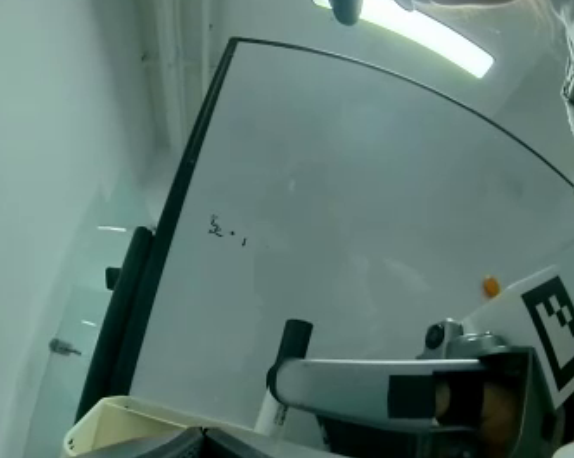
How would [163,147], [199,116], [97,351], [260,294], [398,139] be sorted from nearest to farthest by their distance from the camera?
1. [97,351]
2. [260,294]
3. [199,116]
4. [398,139]
5. [163,147]

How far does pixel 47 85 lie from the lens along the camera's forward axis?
1.080 m

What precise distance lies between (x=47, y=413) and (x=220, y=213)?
6.678 feet

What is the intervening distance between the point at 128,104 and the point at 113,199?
36.98 inches

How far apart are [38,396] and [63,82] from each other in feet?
7.145

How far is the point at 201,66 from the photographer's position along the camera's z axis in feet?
7.954

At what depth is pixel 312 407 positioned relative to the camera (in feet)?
0.360

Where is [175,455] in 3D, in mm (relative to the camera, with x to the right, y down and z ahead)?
(-33, 74, 59)

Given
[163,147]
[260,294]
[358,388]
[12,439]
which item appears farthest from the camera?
[163,147]

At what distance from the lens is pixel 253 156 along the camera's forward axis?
14.15 inches

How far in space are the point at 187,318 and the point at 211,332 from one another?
2.7 cm

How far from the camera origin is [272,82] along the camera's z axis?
1.627 feet

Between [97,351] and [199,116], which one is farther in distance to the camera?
[199,116]

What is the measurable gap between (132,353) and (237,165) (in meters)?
0.260

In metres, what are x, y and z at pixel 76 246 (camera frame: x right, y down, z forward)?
(-1.482, 0.043, 1.494)

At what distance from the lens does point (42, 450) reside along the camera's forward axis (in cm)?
79.4

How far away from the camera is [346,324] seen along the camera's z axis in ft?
0.861

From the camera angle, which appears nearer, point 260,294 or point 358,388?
point 358,388

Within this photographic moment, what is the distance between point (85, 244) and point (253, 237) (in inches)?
77.30

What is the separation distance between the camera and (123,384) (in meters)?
0.165

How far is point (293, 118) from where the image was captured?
43.5 centimetres

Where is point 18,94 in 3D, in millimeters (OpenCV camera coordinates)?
(-1226, -807, 860)
